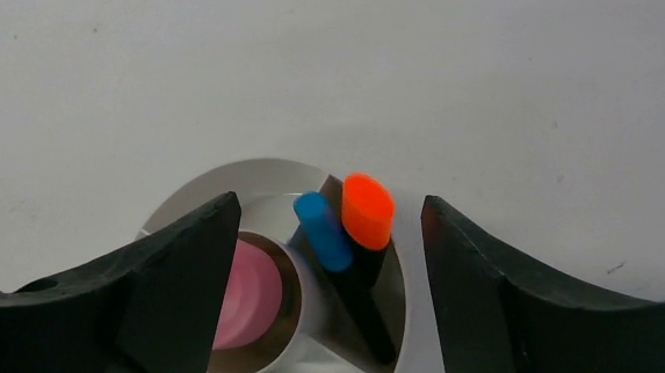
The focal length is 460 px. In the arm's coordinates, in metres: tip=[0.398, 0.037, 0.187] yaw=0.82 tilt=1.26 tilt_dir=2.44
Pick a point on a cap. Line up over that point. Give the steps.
Cap: pixel (367, 210)
Spot straight below the gripper: (352, 239)
Gap right in the image ≈ 0.009 m
Gap up in the image ≈ 0.008 m
Image right, in the arm's axes = (cos(yaw), sin(yaw)) = (cos(0.82), sin(0.82)) = (0.682, 0.731)
Image up, in the arm's axes = (-sin(yaw), cos(yaw)) = (-0.731, 0.682)
Move = gap right * image right + gap up * image up = 0.009 * (0.682, 0.731) + 0.008 * (-0.731, 0.682) = (0.000, 0.012) m
Goal = tip + move = (0.398, 0.037) + (0.000, 0.012) = (0.398, 0.049) m
Length of the move = sqrt(0.000^2 + 0.012^2) = 0.012 m
Lined up already (within 0.02 m)? 0.012 < 0.02, so yes
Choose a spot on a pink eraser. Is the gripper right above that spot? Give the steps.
Pink eraser: pixel (251, 302)
Spot straight below the gripper: (352, 239)
Gap right in the image ≈ -0.031 m
Gap up in the image ≈ -0.029 m
Image right, in the arm's axes = (cos(yaw), sin(yaw)) = (cos(0.82), sin(0.82)) = (0.682, 0.731)
Image up, in the arm's axes = (-sin(yaw), cos(yaw)) = (-0.731, 0.682)
Move = gap right * image right + gap up * image up = -0.031 * (0.682, 0.731) + (-0.029) * (-0.731, 0.682) = (0.000, -0.042) m
Goal = tip + move = (0.398, 0.037) + (0.000, -0.042) = (0.398, -0.005) m
Length of the move = sqrt(0.000^2 + (-0.042)^2) = 0.042 m
Lined up (within 0.02 m)? 0.042 >= 0.02, so no
